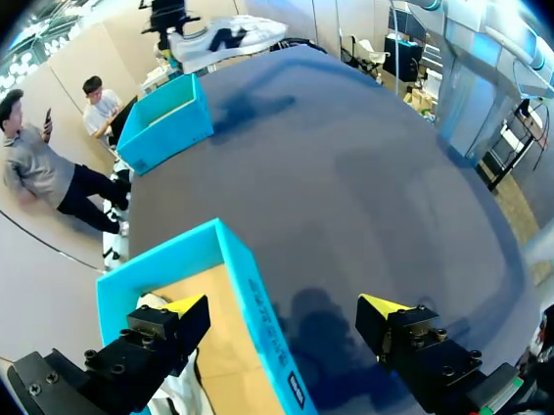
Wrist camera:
Q1. Along the viewing direction, how far away is the spot at pixel (x=276, y=212)?
A1. 43 cm.

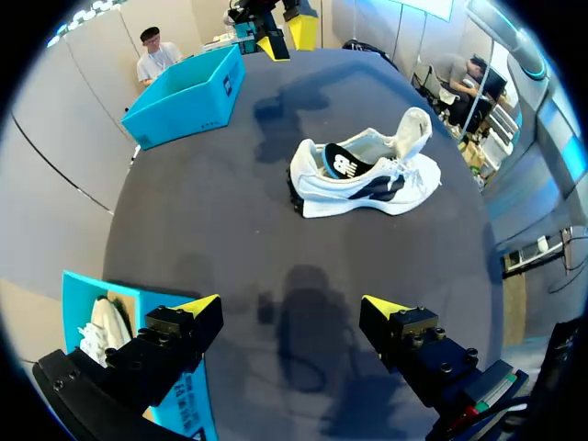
Q2. Along the viewing direction, how far away is the spot at pixel (x=421, y=290)?
A2. 26 cm.

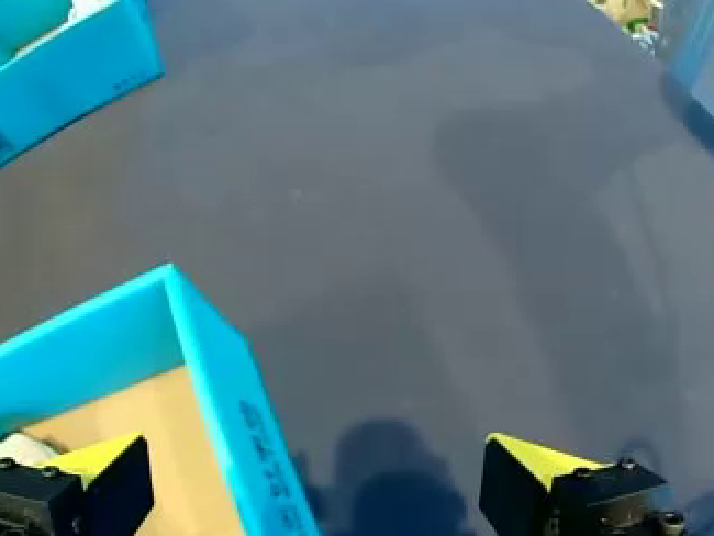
Q3. Along the viewing direction, how far away is the spot at pixel (x=341, y=216)?
A3. 44 cm.

